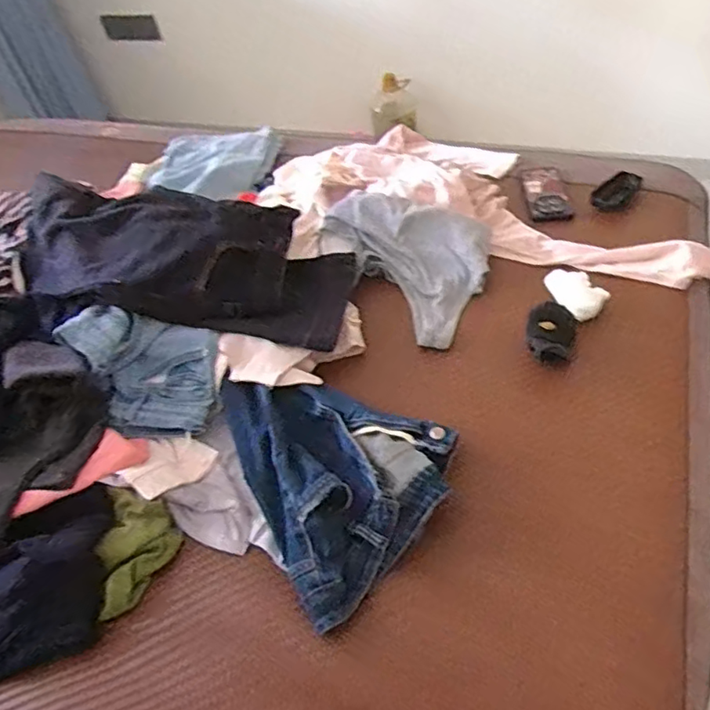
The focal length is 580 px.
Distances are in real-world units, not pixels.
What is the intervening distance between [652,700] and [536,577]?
0.14 meters

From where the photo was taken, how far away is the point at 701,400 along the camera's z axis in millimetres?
696

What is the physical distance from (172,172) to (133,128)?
1.441ft

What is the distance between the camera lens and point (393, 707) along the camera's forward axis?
0.54 m

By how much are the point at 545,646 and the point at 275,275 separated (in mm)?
592

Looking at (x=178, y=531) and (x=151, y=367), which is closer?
(x=178, y=531)

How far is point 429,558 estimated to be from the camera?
0.61 meters

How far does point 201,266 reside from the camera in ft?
2.76

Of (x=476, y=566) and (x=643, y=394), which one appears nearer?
(x=476, y=566)

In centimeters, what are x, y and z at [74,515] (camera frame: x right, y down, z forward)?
(-31.0, 18.0, 68.7)

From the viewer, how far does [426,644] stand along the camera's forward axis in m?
0.56

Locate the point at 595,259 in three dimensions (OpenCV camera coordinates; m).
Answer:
(0.378, -0.150, 0.870)

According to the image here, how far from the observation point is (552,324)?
2.470 feet

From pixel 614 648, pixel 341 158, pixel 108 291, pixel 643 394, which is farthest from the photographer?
pixel 341 158

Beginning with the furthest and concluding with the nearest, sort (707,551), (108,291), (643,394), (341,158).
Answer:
(341,158)
(108,291)
(643,394)
(707,551)

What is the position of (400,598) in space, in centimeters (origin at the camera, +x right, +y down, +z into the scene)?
(4.8, 24.8, 58.7)

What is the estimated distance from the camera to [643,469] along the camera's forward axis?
64.3 cm

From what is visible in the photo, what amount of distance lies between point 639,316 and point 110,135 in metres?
1.30

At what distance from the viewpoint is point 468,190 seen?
3.314ft

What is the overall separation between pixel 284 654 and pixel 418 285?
0.52 m

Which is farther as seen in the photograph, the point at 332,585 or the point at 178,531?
the point at 178,531

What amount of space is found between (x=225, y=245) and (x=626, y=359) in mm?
583

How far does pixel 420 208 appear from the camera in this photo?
922 mm
